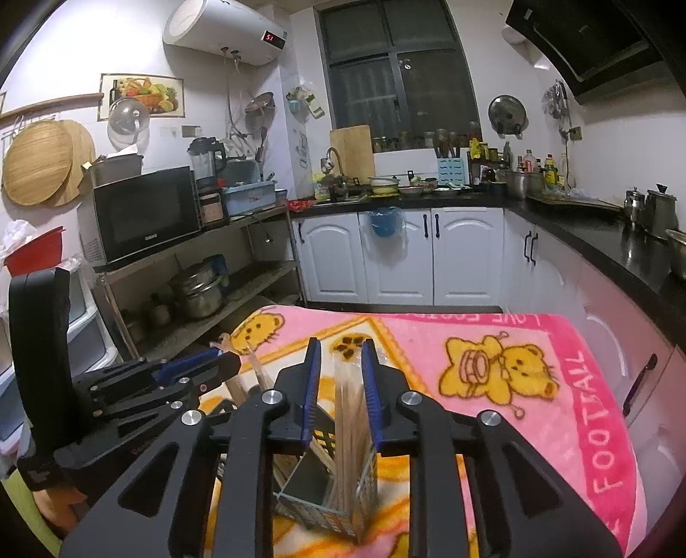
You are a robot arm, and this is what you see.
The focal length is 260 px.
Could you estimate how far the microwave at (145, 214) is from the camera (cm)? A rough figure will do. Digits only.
69

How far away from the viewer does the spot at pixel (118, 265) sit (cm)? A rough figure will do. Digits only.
64

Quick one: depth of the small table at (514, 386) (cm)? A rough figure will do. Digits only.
32

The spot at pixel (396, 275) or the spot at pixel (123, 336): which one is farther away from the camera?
spot at pixel (396, 275)

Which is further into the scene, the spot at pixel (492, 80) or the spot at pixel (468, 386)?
spot at pixel (492, 80)

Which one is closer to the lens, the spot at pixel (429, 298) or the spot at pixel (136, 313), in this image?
spot at pixel (136, 313)

